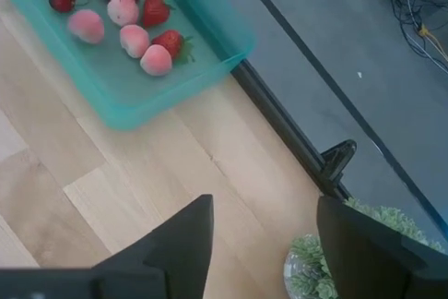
* **L/R of the red strawberry at [158, 15] w.r.t. gripper:** Left.
* **the red strawberry at [158, 15] up/down offset (gripper frame):** 98 mm up.
* **end effector approach distance the red strawberry at [158, 15]:** 296 mm.
